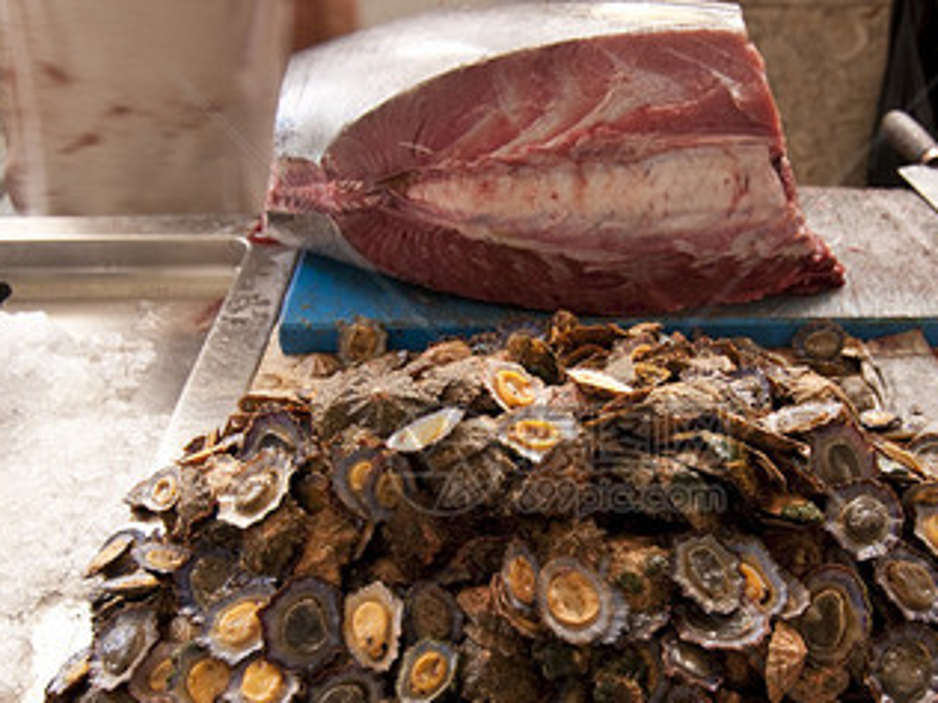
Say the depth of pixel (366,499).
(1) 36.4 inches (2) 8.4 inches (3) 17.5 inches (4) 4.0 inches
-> 1
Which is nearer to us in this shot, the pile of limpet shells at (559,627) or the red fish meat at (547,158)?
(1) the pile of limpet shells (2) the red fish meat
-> 1
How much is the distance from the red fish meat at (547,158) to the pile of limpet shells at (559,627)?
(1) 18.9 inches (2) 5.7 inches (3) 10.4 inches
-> 1
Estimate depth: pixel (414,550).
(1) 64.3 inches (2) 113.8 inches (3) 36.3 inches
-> 3
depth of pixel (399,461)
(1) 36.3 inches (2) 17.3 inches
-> 1
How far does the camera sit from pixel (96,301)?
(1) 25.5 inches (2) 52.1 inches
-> 2
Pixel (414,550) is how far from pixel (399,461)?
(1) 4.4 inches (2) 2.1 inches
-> 2
